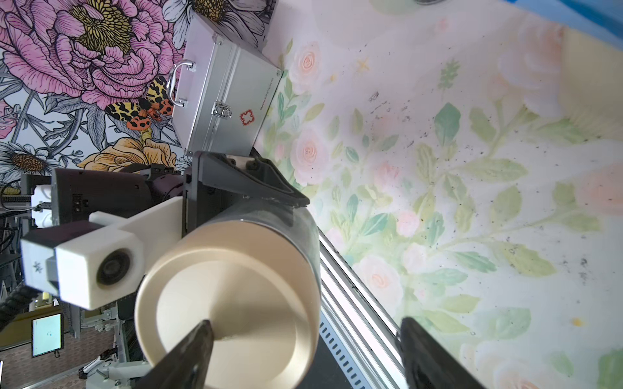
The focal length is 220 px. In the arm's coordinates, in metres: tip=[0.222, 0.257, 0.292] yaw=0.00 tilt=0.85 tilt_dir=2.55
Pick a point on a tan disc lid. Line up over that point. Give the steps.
Tan disc lid: pixel (234, 276)
Going straight down, the gripper lands at: (307, 327)
Error right in the image ≈ -0.014 m
Error up in the image ≈ 0.025 m
Image right, in the arm's axes = (cos(yaw), sin(yaw)) = (cos(0.00), sin(0.00)) = (1.000, 0.000)
Image up, in the arm's axes = (-sin(yaw), cos(yaw)) = (0.000, 1.000)
Move = error right · image right + error up · image up = -0.014 · (1.000, 0.000) + 0.025 · (0.000, 1.000) = (-0.014, 0.025) m
New position = tip + move = (0.222, 0.257) + (-0.014, 0.025) = (0.208, 0.282) m
Length of the move = √((-0.014)² + 0.025²) = 0.029 m
Lined up already (within 0.02 m)? 0.029 ≥ 0.02, so no
